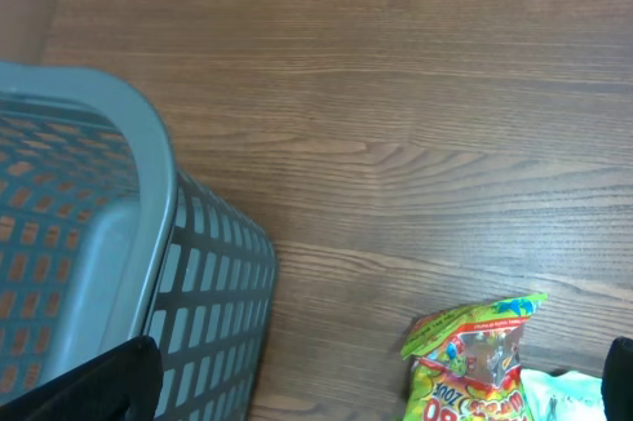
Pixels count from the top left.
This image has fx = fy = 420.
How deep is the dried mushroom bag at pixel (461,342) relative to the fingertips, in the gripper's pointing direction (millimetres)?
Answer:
Approx. 222 mm.
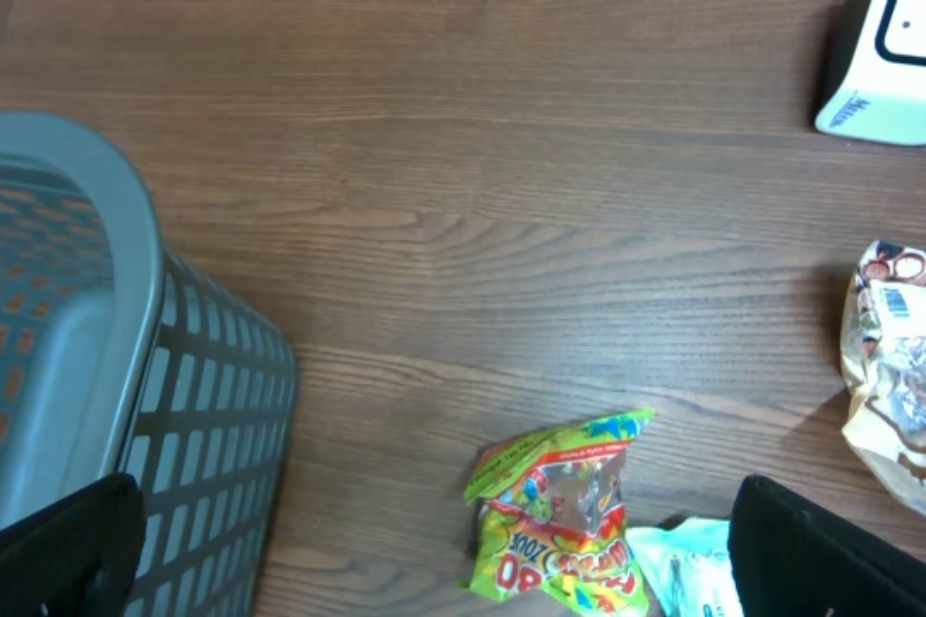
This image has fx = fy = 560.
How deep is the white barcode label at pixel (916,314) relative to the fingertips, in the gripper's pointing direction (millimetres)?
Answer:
Approx. 250 mm.
